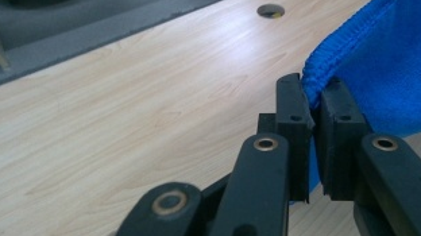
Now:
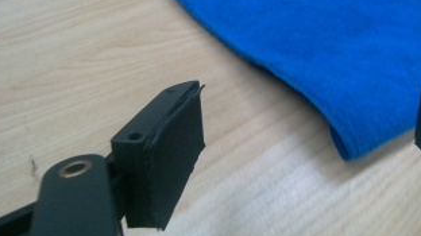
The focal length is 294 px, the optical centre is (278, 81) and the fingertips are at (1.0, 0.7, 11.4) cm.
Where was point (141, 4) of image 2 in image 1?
[141, 146]
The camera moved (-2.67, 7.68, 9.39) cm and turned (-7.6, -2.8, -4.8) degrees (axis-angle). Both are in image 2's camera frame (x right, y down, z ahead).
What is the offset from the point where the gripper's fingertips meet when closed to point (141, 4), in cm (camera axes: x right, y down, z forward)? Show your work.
In image 1: (141, 146)
Lens distortion: small
With the camera's turn undone = (141, 146) rotated by (7.6, 2.8, 4.8) degrees = (157, 95)
Disparity in y = 95 - 4 = 91 px
Pixels from centre = 95 - 81 = 14 px
Depth = (focal length * move down - pixels from centre * move ahead) / disparity = (294 * 7.68 - 14 * 9.39) / 91 = (2257.92 - 131.46) / 91 = 2126.46 / 91 = 23.4 cm
Right of the camera = (x - centre x) * depth / focal length = (141 - 278) * 23.4 / 294 = -10.9 cm
Down from the camera = (y - centre y) * depth / focal length = (4 - 81) * 23.4 / 294 = -6.1 cm
From the fingertips = (right, down, depth) - fingertips = (-10.9, -6.1, 23.4) - (1.0, 0.7, 11.4) = (-11.9, -6.8, 12.0) cm
Would closing now pinch that exact spot? no
